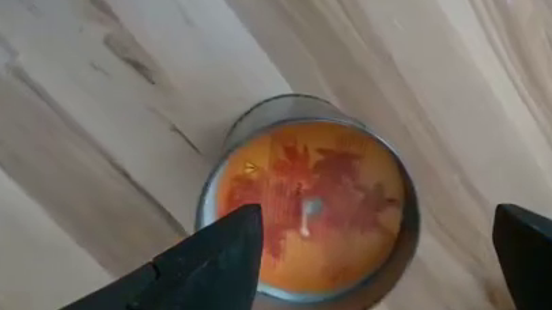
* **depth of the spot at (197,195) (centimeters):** 23.8
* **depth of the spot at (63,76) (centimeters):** 22.4
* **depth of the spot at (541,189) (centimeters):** 24.4
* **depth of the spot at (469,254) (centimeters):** 25.2
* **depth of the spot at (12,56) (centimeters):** 22.1
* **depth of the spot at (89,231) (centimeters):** 24.0
